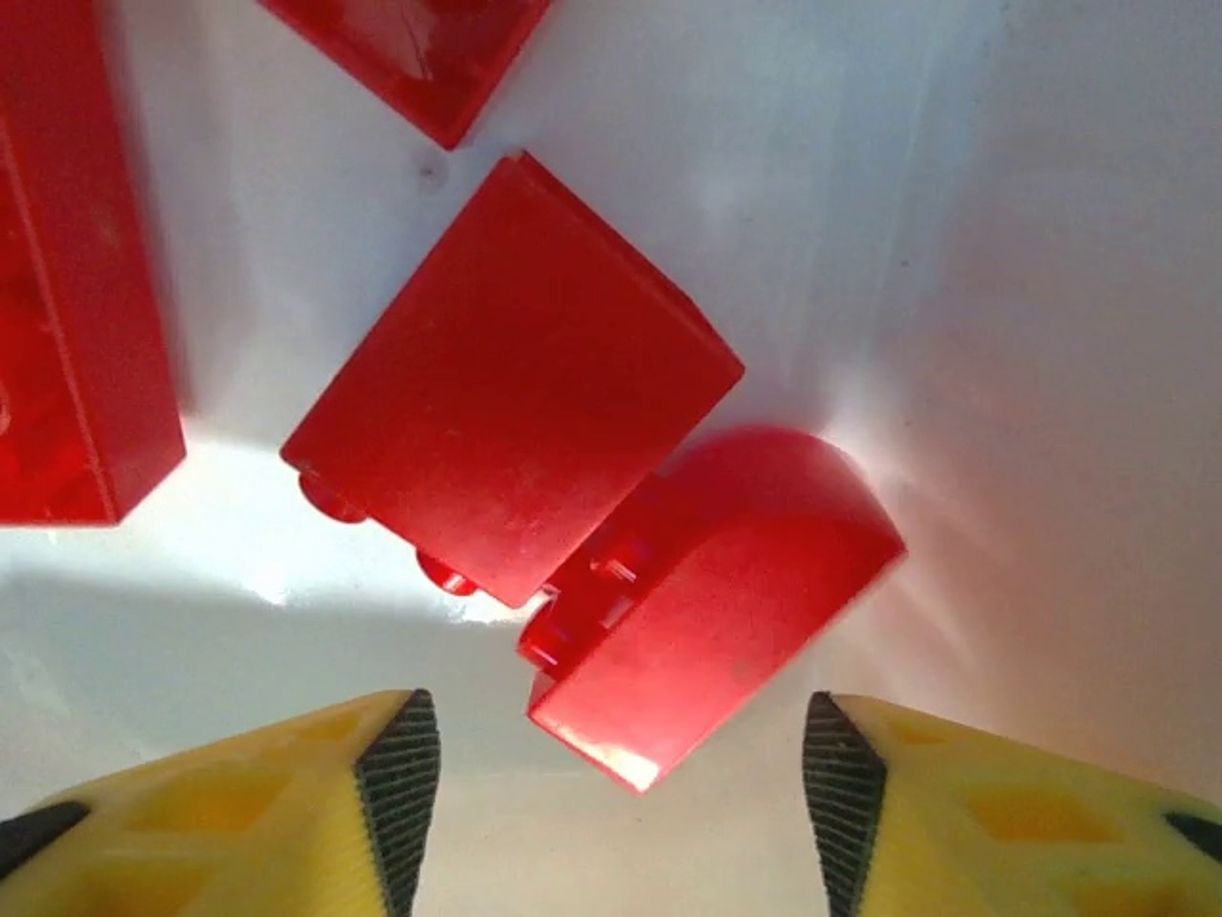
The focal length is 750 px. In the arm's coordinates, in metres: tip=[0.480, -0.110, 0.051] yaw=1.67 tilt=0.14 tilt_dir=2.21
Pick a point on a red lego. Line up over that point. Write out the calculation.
Red lego: at (90, 434)
Spot straight below the gripper: (597, 582)
Offset right in the image ~ -0.062 m
Offset up in the image ~ 0.036 m
Image right, in the arm's axes = (cos(yaw), sin(yaw)) = (cos(1.67), sin(1.67)) = (-0.099, 0.995)
Image up, in the arm's axes = (-sin(yaw), cos(yaw)) = (-0.995, -0.099)
Move = offset right * image right + offset up * image up = -0.062 * (-0.099, 0.995) + 0.036 * (-0.995, -0.099) = (-0.030, -0.065) m
Goal = tip + move = (0.480, -0.110) + (-0.030, -0.065) = (0.450, -0.175) m
Distance to move = sqrt((-0.030)**2 + (-0.065)**2) = 0.072 m
Lined up before the move (within 0.02 m)? 0.072 >= 0.02, so no
